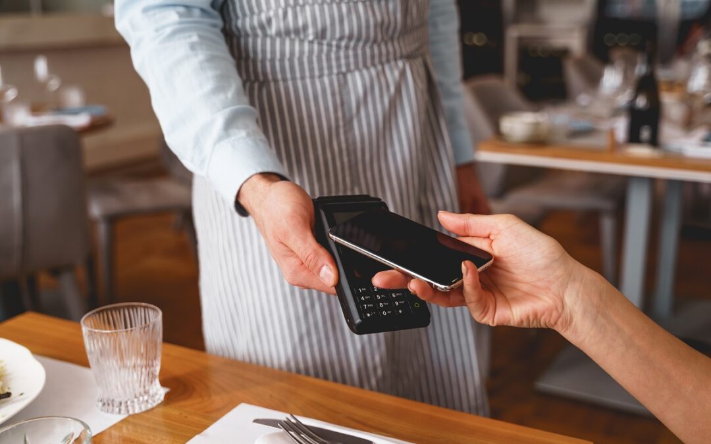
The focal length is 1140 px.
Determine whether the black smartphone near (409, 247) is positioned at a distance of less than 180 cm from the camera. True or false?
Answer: True.
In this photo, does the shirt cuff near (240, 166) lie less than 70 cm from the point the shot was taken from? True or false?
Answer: False.
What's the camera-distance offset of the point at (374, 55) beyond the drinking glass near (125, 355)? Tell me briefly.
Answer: Estimated 24.6 cm.
